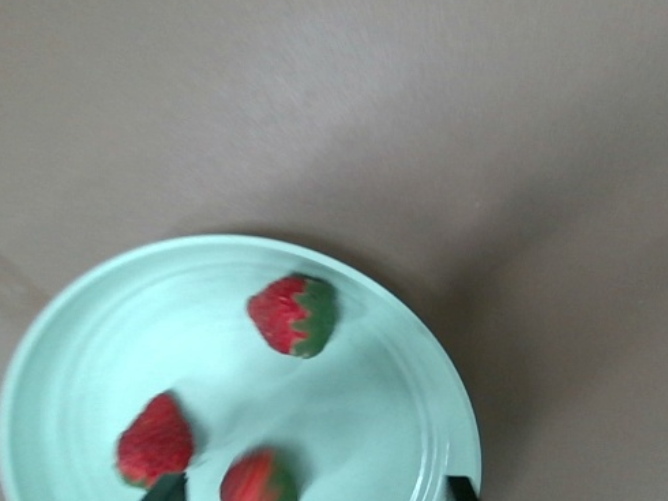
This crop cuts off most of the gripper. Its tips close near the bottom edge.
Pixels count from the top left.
Is the strawberry located at <156, 445> still farther away than 8.5 centimetres along the line the tool tip is pointing? Answer yes or no. no
Is the pointing axis of your fingers within 3 centimetres of the strawberry located at <156, 445>? Answer yes or no. no
Give the along-axis distance from the fingertip plane to the mint-green plate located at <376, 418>. 6.3 centimetres
Could you tell me how far to the left or right the mint-green plate is from the fingers? right 2.2 centimetres
